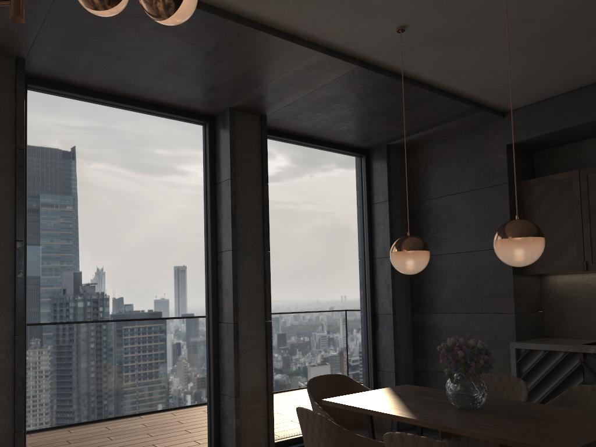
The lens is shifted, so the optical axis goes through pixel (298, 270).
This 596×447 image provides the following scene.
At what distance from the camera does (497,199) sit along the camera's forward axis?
189 inches

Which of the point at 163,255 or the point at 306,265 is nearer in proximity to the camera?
the point at 163,255

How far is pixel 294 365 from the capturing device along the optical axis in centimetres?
492

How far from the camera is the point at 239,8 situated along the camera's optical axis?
2.95 metres

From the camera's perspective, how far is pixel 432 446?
6.42ft

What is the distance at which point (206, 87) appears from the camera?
3.90 meters

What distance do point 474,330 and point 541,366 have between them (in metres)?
0.74

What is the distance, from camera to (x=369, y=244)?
5.59m

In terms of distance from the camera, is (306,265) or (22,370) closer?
(22,370)

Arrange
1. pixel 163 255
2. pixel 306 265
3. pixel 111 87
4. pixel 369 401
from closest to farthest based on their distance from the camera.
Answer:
pixel 369 401 < pixel 111 87 < pixel 163 255 < pixel 306 265

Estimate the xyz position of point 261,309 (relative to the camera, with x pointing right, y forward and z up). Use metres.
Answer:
(-0.31, 4.41, -0.33)

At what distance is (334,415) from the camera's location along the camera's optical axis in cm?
365

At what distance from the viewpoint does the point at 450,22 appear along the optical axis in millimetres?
3166

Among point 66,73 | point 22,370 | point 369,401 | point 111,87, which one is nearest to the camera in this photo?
point 369,401

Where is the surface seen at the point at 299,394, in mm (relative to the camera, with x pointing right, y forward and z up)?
(14, 4932, -1193)

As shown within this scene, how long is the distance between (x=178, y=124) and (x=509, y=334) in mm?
3467

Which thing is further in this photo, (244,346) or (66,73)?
(244,346)

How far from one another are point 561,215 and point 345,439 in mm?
3190

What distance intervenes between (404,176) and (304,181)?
4.05 ft

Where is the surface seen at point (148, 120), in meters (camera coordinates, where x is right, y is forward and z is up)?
(-1.21, 4.18, 1.22)

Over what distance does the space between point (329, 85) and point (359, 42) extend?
1.90ft

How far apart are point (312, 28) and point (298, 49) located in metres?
0.19

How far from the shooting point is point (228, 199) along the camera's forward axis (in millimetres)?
4288
